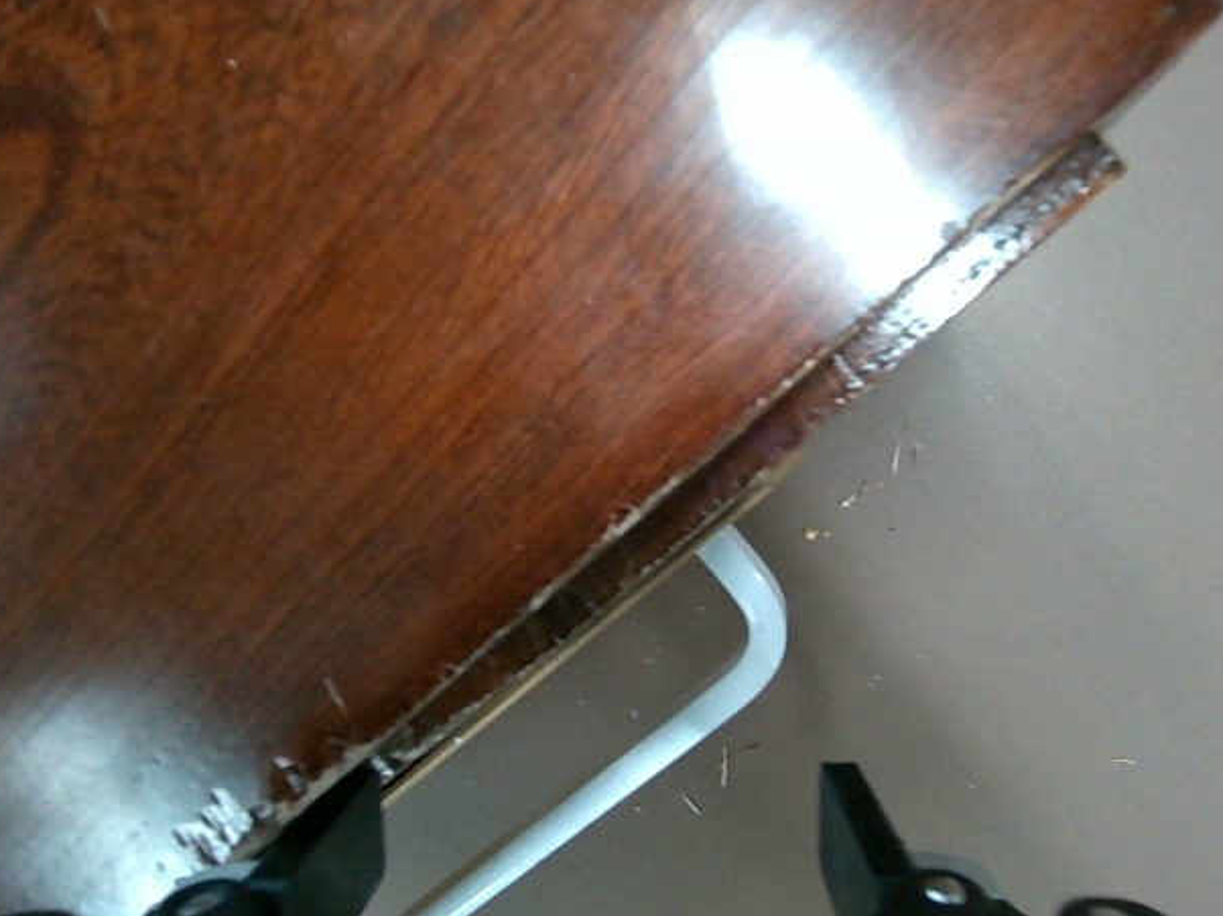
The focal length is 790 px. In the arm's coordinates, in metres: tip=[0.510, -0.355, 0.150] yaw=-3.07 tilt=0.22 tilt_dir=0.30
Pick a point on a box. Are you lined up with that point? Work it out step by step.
Box: at (397, 299)
Where the gripper would land: (704, 588)
Offset right in the image ≈ -0.012 m
Offset up in the image ≈ 0.096 m
Image right, in the arm's axes = (cos(yaw), sin(yaw)) = (cos(-3.07), sin(-3.07)) = (-0.997, -0.072)
Image up, in the arm's axes = (-sin(yaw), cos(yaw)) = (0.072, -0.997)
Move = offset right × image right + offset up × image up = -0.012 × (-0.997, -0.072) + 0.096 × (0.072, -0.997) = (0.019, -0.095) m
New position = tip + move = (0.510, -0.355) + (0.019, -0.095) = (0.529, -0.450) m
Distance to move = √(0.019² + (-0.095)²) = 0.097 m
Lined up (within 0.02 m)? 0.097 ≥ 0.02, so no
